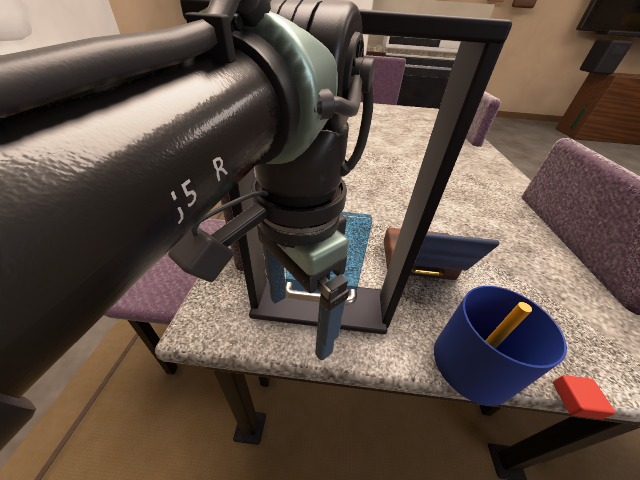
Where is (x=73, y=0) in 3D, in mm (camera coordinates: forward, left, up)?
(2222, 2078, 2019)

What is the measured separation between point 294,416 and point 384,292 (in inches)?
31.58

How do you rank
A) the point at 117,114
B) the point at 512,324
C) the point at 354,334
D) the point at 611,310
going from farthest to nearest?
the point at 611,310, the point at 354,334, the point at 512,324, the point at 117,114

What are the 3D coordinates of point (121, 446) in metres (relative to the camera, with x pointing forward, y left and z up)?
(0.914, 0.688, -0.716)

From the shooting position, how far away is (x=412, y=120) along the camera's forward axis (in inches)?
62.40

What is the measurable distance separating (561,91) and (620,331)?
19.174 ft

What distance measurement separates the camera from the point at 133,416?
3.223 feet

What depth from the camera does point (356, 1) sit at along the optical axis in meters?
2.936

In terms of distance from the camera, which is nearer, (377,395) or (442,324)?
(442,324)

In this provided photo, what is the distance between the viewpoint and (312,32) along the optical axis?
116mm

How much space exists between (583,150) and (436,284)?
23.02 inches

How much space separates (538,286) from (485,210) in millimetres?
315

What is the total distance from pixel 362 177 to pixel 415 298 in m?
0.549

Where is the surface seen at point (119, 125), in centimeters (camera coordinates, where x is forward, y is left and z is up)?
(4.9, 3.7, 2.1)

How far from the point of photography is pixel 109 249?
45mm

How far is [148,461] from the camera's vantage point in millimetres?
888

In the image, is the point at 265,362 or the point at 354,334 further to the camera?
the point at 354,334

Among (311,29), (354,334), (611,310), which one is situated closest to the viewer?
(311,29)

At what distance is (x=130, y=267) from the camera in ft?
0.166

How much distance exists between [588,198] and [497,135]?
13.246 feet

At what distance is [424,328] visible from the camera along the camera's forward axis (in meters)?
0.504

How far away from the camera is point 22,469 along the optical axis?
85.6cm

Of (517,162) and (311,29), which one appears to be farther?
(517,162)
